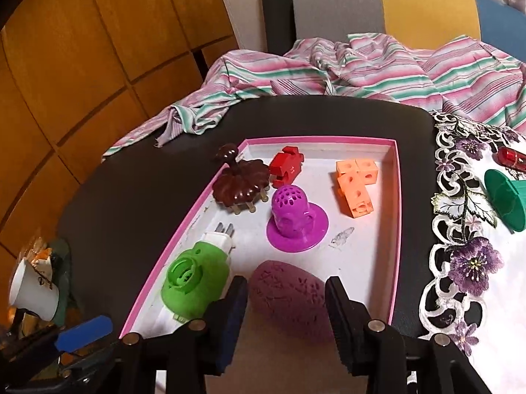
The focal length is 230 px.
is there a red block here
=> yes
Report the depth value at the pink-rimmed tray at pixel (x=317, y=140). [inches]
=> 9.8
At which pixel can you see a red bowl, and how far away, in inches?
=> not in view
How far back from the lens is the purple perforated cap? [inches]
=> 7.1
